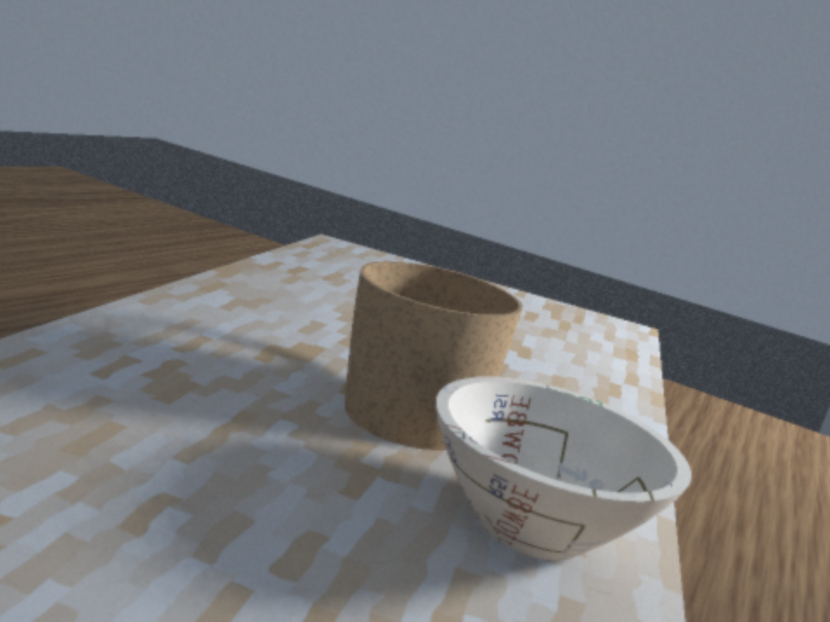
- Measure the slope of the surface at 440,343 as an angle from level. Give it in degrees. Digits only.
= 86
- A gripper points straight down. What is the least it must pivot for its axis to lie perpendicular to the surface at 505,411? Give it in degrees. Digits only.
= 61
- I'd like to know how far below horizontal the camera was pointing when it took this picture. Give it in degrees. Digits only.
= 16
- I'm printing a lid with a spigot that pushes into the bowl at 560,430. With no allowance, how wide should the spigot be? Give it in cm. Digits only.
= 8.8
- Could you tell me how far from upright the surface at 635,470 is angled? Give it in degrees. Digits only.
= 30
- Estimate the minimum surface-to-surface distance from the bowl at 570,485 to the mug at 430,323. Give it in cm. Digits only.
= 0.8
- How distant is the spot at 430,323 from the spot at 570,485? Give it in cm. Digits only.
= 10.2
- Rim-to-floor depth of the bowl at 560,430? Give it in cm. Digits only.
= 4.1
